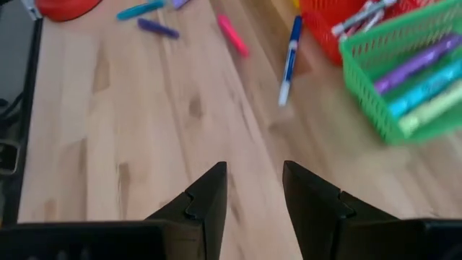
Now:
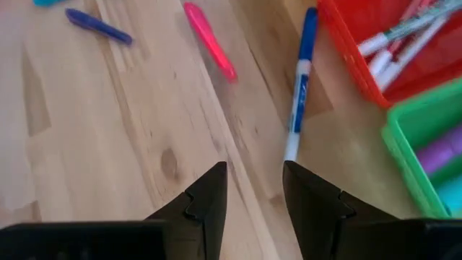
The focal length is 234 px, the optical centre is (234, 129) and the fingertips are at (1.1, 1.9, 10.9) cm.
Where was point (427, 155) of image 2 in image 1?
[377, 84]
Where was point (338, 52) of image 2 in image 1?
[316, 39]
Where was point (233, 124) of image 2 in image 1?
[244, 81]
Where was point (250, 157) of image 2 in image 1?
[254, 100]
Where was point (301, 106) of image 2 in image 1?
[290, 66]
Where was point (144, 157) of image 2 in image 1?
[176, 104]
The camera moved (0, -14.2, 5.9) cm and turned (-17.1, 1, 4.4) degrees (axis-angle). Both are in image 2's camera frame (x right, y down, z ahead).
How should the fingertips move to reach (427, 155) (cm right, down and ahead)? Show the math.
In image 1: (377, 84)
Lens distortion: small
Corrected for the turn = (377, 84) rotated by (17.1, -1, -4.4) degrees = (381, -7)
Disparity in y = -7 - 155 = -162 px
Pixels from centre = -7 - 129 = -136 px
Depth = (focal length · move down - pixels from centre · move ahead) / disparity = (234 · (-14.2) - (-136) · 5.9) / (-162) = (-3322.8 - (-802.4)) / (-162) = -2520.4 / (-162) = 15.6 cm
Right of the camera = (x - centre x) · depth / focal length = (427 - 234) · 15.6 / 234 = 12.9 cm
Down from the camera = (y - centre y) · depth / focal length = (155 - 129) · 15.6 / 234 = 1.7 cm
From the fingertips = (right, down, depth) - fingertips = (12.9, 1.7, 15.6) - (1.1, 1.9, 10.9) = (11.8, -0.2, 4.7) cm
Between the fingers? no
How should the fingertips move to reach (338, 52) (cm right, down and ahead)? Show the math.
In image 1: (316, 39)
Lens distortion: small
Corrected for the turn = (316, 39) rotated by (17.1, -1, -4.4) degrees = (315, -61)
Disparity in y = -61 - 52 = -113 px
Pixels from centre = -61 - 129 = -190 px
Depth = (focal length · move down - pixels from centre · move ahead) / disparity = (234 · (-14.2) - (-190) · 5.9) / (-113) = (-3322.8 - (-1121)) / (-113) = -2201.8 / (-113) = 19.5 cm
Right of the camera = (x - centre x) · depth / focal length = (338 - 234) · 19.5 / 234 = 8.7 cm
Down from the camera = (y - centre y) · depth / focal length = (52 - 129) · 19.5 / 234 = -6.4 cm
From the fingertips = (right, down, depth) - fingertips = (8.7, -6.4, 19.5) - (1.1, 1.9, 10.9) = (7.6, -8.3, 8.6) cm
Between the fingers? no
